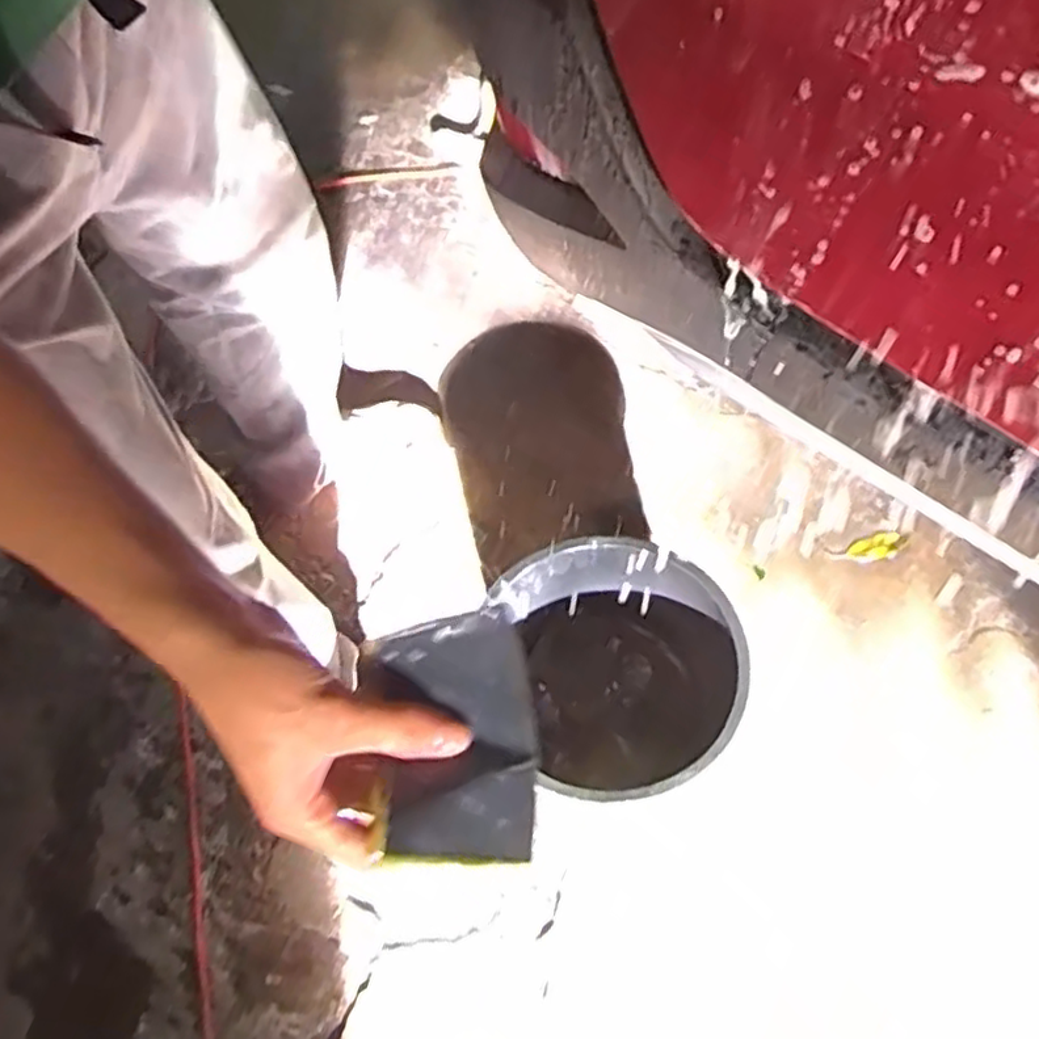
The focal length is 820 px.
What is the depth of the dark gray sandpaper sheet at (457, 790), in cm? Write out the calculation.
Endpoints: (436, 621), (471, 864)
Actual span ≈ 10.8 cm
Span in the image = sqrt((471 - 436)^2 + (864 - 621)^2) = 246 px
Distance = focal length * actual span / span in the image = 820 * 10.8 / 246 = 36.0 cm
